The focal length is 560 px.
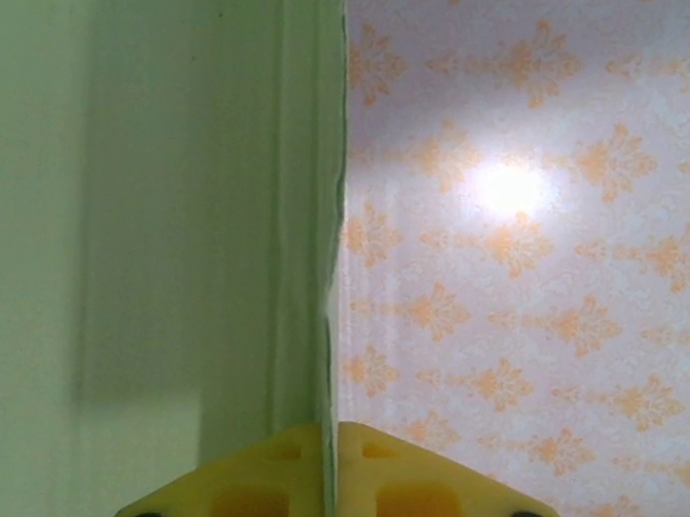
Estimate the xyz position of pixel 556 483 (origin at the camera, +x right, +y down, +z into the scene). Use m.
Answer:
(0.209, 0.222, 0.560)

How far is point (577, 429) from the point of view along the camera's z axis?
0.527 meters

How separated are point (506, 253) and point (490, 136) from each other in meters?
0.100

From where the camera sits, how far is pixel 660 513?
547mm

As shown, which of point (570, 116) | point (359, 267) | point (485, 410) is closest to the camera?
point (570, 116)

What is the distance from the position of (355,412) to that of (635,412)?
25.9 centimetres

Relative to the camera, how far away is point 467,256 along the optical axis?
0.474 meters

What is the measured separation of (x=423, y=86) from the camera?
41.9cm

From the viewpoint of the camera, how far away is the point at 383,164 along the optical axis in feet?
1.487

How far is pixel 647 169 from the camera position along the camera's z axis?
41.1 centimetres

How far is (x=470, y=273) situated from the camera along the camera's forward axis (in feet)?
1.576

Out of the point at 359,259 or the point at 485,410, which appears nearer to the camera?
the point at 359,259

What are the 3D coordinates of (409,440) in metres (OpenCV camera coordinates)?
(0.065, 0.186, 0.577)

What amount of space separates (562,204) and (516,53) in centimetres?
12.2

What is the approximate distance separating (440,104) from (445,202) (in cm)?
7.9

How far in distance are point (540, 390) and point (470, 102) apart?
10.68 inches

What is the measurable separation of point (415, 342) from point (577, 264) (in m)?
0.158

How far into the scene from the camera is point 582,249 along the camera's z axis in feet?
1.473

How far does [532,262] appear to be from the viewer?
463 mm

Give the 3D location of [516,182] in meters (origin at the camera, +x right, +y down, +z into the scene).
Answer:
(0.134, -0.060, 0.437)

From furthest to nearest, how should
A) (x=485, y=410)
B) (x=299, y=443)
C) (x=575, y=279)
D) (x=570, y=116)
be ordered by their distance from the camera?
(x=485, y=410)
(x=575, y=279)
(x=570, y=116)
(x=299, y=443)

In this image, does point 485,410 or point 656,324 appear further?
point 485,410

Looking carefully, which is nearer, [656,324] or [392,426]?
[656,324]
